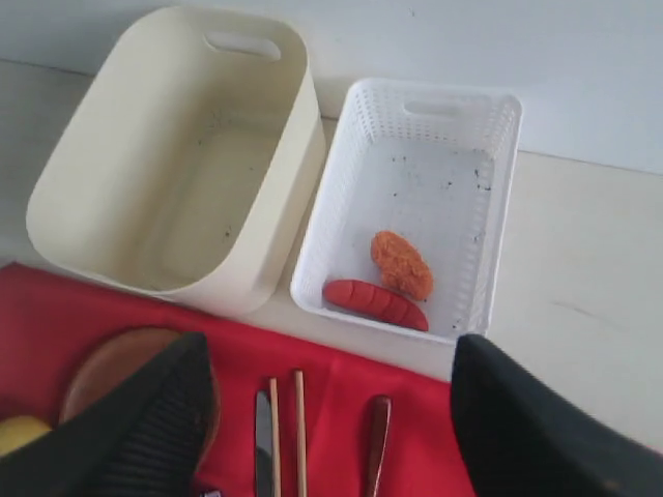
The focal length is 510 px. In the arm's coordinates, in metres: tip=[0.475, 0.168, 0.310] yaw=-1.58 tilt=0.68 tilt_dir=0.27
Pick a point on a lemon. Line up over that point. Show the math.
Lemon: pixel (19, 430)
Going straight down, the gripper lands at: (407, 381)
Offset right in the picture ≈ -0.325 m
Offset up in the picture ≈ -0.041 m
Picture right, in the arm's axes = (cos(yaw), sin(yaw)) = (cos(-1.58), sin(-1.58)) = (-0.009, -1.000)
Picture up, in the arm's axes = (-sin(yaw), cos(yaw)) = (1.000, -0.009)
Move = offset right × picture right + offset up × picture up = -0.325 × (-0.009, -1.000) + (-0.041) × (1.000, -0.009) = (-0.038, 0.325) m
New position = tip + move = (0.475, 0.168) + (-0.038, 0.325) = (0.437, 0.493) m
Distance to move = √((-0.038)² + 0.325²) = 0.327 m
Lined up to begin with (within 0.02 m)? 0.327 ≥ 0.02, so no
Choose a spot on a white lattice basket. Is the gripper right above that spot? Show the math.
White lattice basket: pixel (422, 154)
Going straight down, the gripper lands at: (407, 381)
Offset right in the picture ≈ 0.021 m
Offset up in the picture ≈ 0.213 m
Picture right, in the arm's axes = (cos(yaw), sin(yaw)) = (cos(-1.58), sin(-1.58)) = (-0.009, -1.000)
Picture up, in the arm's axes = (-sin(yaw), cos(yaw)) = (1.000, -0.009)
Move = offset right × picture right + offset up × picture up = 0.021 × (-0.009, -1.000) + 0.213 × (1.000, -0.009) = (0.213, -0.023) m
New position = tip + move = (0.475, 0.168) + (0.213, -0.023) = (0.688, 0.145) m
Distance to move = √(0.213² + (-0.023)²) = 0.214 m
Lined up (within 0.02 m)? 0.214 ≥ 0.02, so no
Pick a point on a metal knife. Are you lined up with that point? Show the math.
Metal knife: pixel (263, 409)
Going straight down, the gripper lands at: (407, 381)
Offset right in the picture ≈ -0.123 m
Offset up in the picture ≈ -0.023 m
Picture right, in the arm's axes = (cos(yaw), sin(yaw)) = (cos(-1.58), sin(-1.58)) = (-0.009, -1.000)
Picture up, in the arm's axes = (-sin(yaw), cos(yaw)) = (1.000, -0.009)
Move = offset right × picture right + offset up × picture up = -0.123 × (-0.009, -1.000) + (-0.023) × (1.000, -0.009) = (-0.022, 0.123) m
New position = tip + move = (0.475, 0.168) + (-0.022, 0.123) = (0.453, 0.291) m
Distance to move = √((-0.022)² + 0.123²) = 0.125 m
Lined up (within 0.02 m)? 0.125 ≥ 0.02, so no
